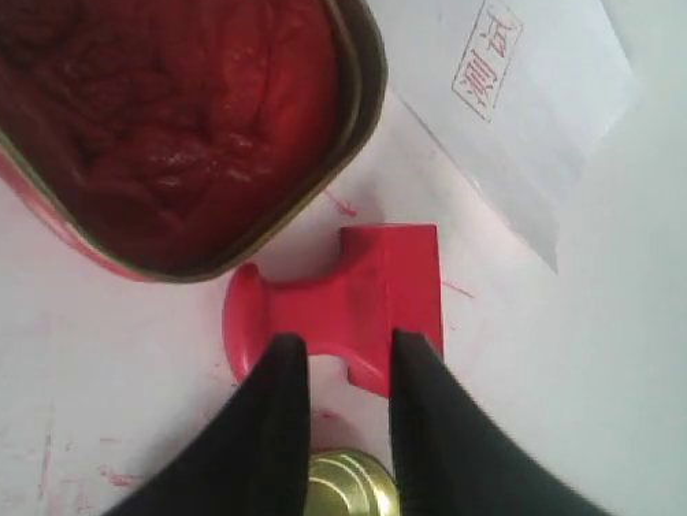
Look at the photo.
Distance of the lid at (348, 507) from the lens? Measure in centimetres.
17.8 cm.
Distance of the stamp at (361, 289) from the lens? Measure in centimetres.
16.1 cm.
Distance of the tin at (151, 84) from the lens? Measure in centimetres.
13.5 cm.
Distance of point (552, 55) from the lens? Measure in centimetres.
23.0 cm.
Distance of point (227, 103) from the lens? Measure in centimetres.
14.5 cm.
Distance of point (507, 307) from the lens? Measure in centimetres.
22.0 cm.
